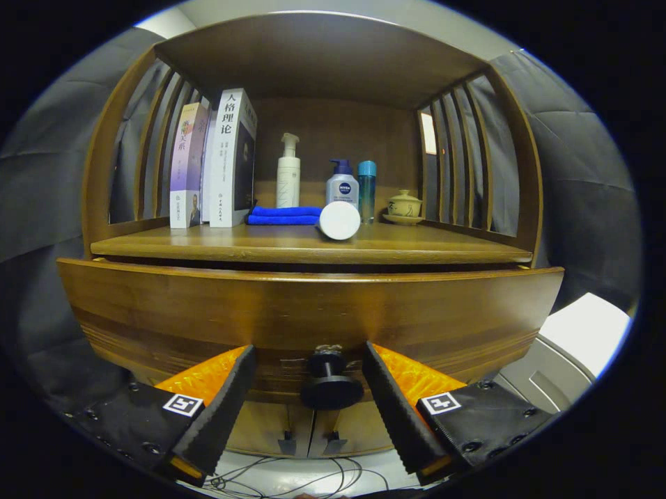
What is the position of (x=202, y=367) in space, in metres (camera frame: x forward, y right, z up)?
(0.093, -0.070, -0.074)

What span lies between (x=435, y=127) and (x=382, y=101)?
16.1 cm

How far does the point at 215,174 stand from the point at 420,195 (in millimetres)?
454

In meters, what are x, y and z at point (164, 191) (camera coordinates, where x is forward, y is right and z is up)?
(0.285, -0.270, 0.114)

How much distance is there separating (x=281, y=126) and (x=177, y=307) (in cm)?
51.1

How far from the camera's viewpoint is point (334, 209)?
0.661 ft

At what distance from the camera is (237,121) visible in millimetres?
268

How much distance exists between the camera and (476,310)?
14.8 centimetres

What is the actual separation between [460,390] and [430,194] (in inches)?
20.28

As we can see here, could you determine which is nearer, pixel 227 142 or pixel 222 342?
pixel 222 342

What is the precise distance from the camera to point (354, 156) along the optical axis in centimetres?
50.0

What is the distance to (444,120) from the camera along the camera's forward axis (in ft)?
1.21

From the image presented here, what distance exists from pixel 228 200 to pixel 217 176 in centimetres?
4.5

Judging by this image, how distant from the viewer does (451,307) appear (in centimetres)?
14.3

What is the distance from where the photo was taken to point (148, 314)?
119 millimetres

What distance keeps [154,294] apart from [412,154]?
0.60 meters

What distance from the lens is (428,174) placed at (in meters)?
0.49

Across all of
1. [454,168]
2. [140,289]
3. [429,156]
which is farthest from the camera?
[429,156]

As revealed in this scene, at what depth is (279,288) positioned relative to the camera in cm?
12.4

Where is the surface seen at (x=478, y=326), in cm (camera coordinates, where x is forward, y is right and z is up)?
(15.3, 12.5, -7.2)

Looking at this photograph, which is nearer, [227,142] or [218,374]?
[218,374]

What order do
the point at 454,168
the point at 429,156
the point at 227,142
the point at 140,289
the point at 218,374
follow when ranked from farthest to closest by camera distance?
the point at 429,156, the point at 454,168, the point at 227,142, the point at 140,289, the point at 218,374
